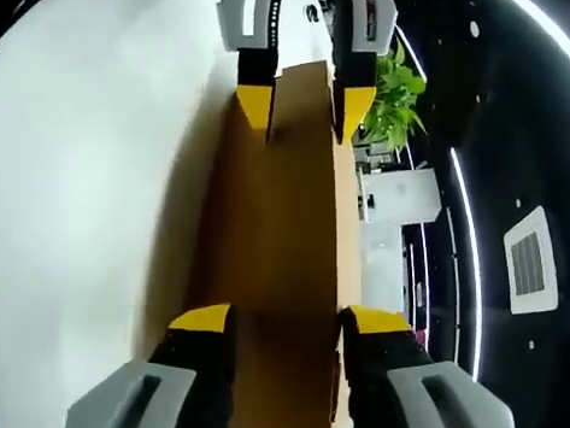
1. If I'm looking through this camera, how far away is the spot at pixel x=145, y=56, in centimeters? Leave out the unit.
12.3
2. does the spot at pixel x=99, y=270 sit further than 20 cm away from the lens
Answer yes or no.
no
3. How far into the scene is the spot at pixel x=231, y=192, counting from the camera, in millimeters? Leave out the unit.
167
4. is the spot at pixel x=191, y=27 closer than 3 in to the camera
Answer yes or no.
no
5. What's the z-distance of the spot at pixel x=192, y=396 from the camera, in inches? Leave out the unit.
2.0
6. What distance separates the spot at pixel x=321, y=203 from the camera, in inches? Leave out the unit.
5.4
